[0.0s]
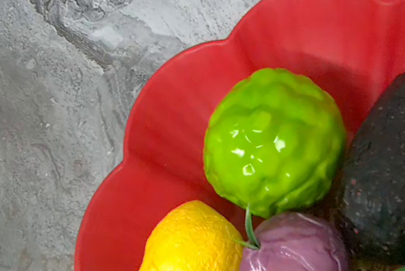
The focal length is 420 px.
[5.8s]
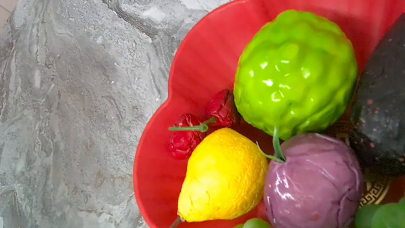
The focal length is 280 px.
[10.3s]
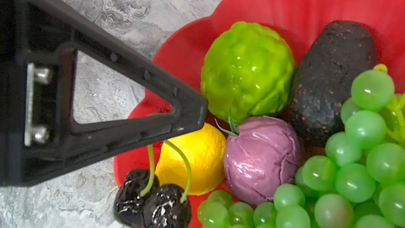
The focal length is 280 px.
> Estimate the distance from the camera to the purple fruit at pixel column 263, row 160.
about 6.7 inches
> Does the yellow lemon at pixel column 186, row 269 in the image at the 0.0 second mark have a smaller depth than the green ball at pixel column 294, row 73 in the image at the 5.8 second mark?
no
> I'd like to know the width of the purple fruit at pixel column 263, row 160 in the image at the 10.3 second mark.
about 2.1 inches
